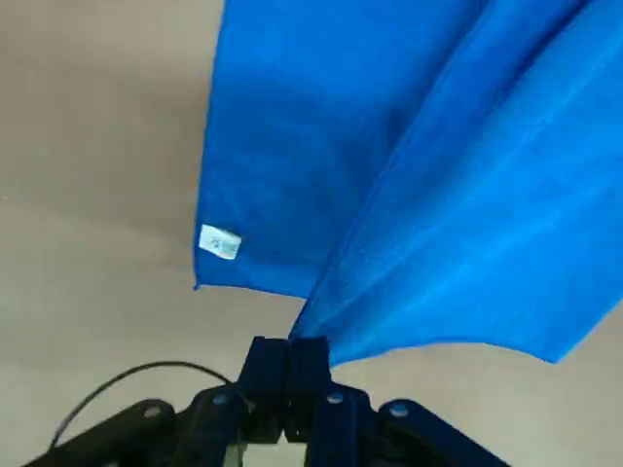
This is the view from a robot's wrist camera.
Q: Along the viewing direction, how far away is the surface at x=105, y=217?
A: 312 mm
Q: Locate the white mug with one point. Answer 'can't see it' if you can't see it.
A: can't see it
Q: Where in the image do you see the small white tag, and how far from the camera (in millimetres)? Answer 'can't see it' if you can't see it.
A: x=221, y=241, 318 mm
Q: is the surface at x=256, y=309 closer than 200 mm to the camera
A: Nope
